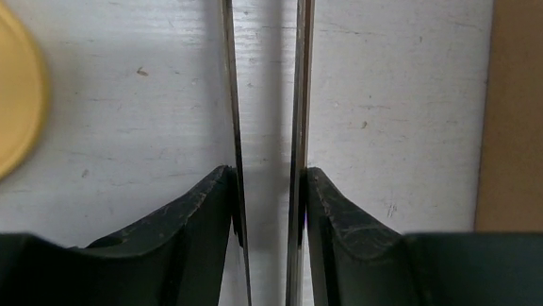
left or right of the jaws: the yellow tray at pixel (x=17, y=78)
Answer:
Left!
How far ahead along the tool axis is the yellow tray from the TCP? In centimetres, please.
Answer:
It's 1.1 cm.
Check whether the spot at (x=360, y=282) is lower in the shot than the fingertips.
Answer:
Yes.
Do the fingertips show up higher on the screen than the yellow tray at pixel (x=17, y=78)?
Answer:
No.
